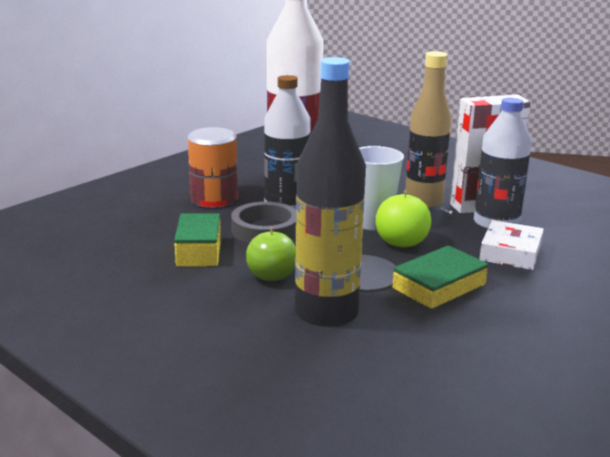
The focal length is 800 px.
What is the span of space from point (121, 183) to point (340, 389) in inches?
25.61

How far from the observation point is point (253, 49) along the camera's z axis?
5.373ft

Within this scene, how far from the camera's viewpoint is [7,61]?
1236mm

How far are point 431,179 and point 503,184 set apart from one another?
0.396 ft

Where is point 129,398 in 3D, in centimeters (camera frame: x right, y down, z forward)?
(-17.7, 17.1, 80.2)

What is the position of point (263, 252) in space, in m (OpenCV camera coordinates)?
(-0.051, 0.030, 0.996)

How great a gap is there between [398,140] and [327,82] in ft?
2.36

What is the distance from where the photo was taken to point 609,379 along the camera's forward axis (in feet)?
2.80

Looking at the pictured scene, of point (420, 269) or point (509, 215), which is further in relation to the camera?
point (509, 215)

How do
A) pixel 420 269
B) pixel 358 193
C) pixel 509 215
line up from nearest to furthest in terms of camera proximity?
pixel 358 193 → pixel 420 269 → pixel 509 215

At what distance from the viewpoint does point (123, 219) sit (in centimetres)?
119.3

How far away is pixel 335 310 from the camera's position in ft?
3.04

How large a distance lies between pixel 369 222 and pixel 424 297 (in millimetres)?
220

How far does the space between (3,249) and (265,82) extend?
76.3 centimetres

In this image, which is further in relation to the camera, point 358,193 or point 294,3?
point 294,3

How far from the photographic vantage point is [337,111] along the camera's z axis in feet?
2.78

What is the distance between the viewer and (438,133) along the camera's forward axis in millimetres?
1206

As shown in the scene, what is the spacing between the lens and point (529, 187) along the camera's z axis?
133.7 centimetres

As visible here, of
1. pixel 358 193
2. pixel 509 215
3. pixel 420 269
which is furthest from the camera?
pixel 509 215

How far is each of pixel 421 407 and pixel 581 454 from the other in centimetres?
15.0

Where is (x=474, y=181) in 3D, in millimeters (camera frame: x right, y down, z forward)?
(253, -70, 1217)

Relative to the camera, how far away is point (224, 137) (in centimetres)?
120.5
